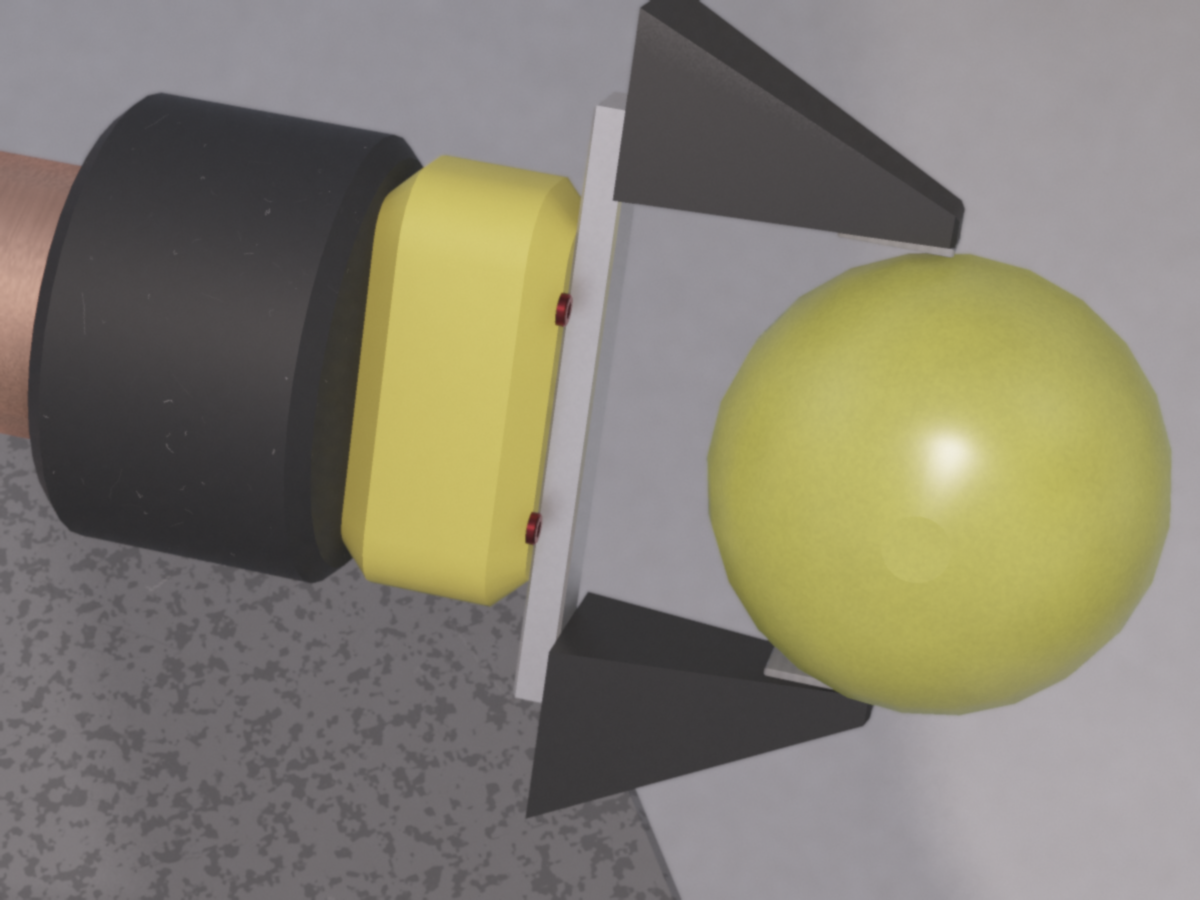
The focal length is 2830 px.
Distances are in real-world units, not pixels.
1. What is the Euclidean distance between the spot at (1103, 202) and the spot at (342, 892)?
134.3 cm
2. Depth of the spot at (559, 795) from the viewer?
It's about 43.0 cm away.
3. How far away does the spot at (342, 892) sit from the point where this was shot?
54.2 cm or so.
4. How far is the spot at (553, 524) from me, looking through this camera?
Depth: 42.5 cm.
5. What is the distance between the camera and the spot at (612, 643)?
43.0 cm or so.
6. Along the viewing direction, how far away is the spot at (538, 270)?
Roughly 40.7 cm from the viewpoint.
